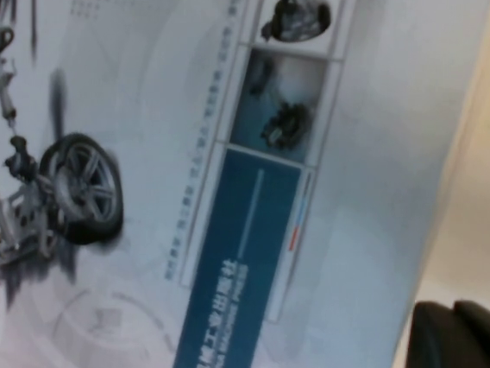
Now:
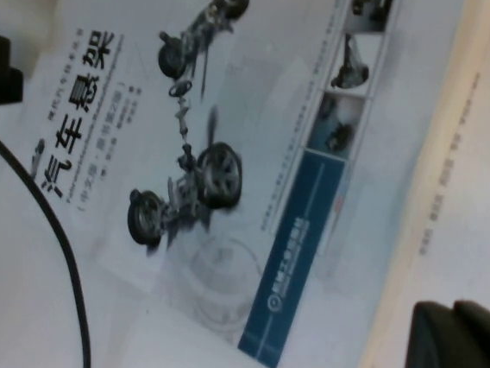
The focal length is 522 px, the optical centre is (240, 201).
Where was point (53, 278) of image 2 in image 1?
out of view
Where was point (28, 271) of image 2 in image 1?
out of view
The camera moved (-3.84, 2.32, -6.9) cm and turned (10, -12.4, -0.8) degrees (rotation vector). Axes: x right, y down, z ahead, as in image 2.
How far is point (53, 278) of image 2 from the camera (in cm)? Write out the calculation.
Match in image 1: out of view, so can't triangulate
Estimated depth ≈ 34.9 cm
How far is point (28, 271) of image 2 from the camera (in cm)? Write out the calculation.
Match in image 1: out of view, so can't triangulate
Estimated depth ≈ 36.5 cm
